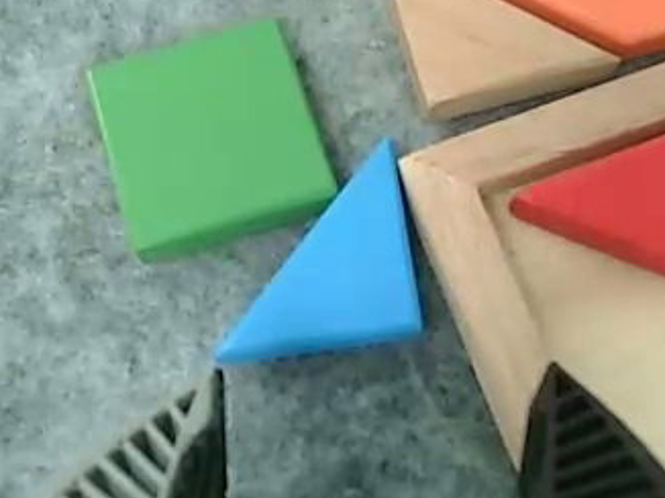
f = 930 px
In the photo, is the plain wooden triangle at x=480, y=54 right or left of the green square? right
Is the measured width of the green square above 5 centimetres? nope
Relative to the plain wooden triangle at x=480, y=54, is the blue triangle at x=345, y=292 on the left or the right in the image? left
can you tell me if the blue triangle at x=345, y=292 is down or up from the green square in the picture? down
